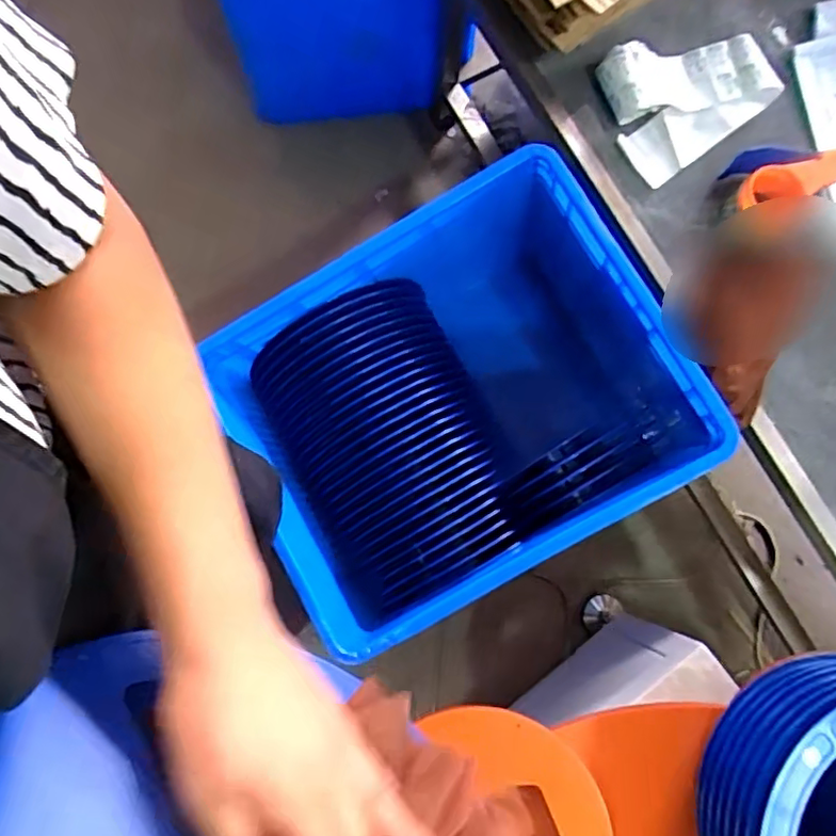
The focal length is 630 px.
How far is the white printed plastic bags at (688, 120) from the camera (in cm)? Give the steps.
Endpoints: (616, 143), (754, 39)
Real size ≈ 23.0 cm
Apparent size = sqrt((754 - 616)^2 + (143 - 39)^2) = 173 px
Depth = focal length * real size / apparent size = 630 * 23.0 / 173 = 83.8 cm
